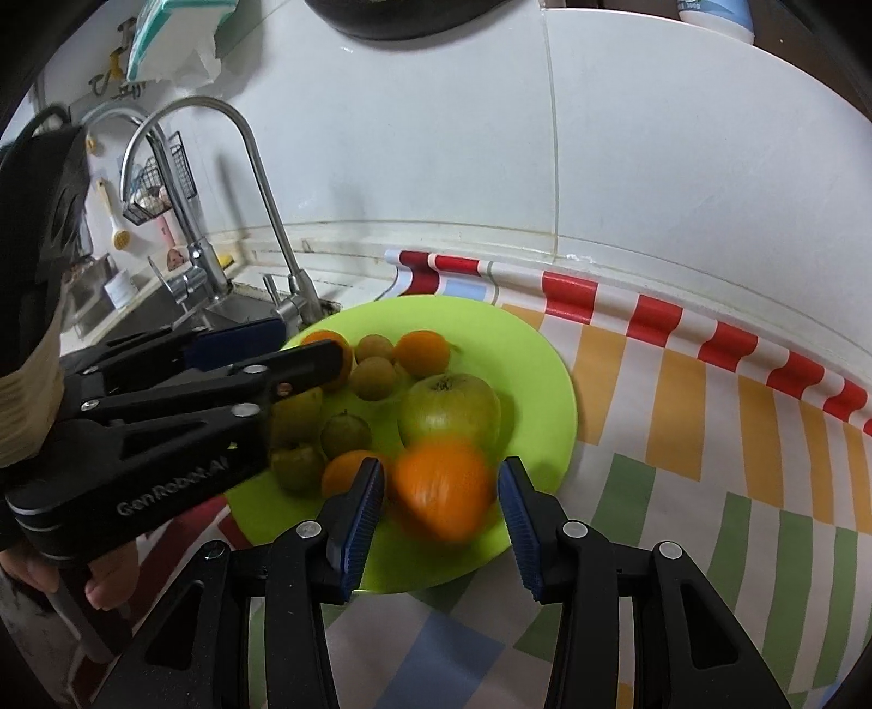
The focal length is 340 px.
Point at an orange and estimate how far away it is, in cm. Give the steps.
Location: (422, 353)
Edges: (397, 360), (449, 346)
Size in pixels = sqrt((449 - 397)^2 + (360 - 346)^2) = 54 px
Actual size: about 3.5 cm
Distance from the camera = focal length * actual size / size in pixels = 340 * 3.5 / 54 = 22.0 cm
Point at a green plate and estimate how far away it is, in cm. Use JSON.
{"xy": [495, 346], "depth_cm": 22.6}
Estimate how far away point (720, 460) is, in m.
0.148
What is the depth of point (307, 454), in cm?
16.5
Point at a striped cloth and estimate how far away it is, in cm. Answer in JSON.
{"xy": [719, 442], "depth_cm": 15.7}
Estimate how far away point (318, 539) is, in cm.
7.2
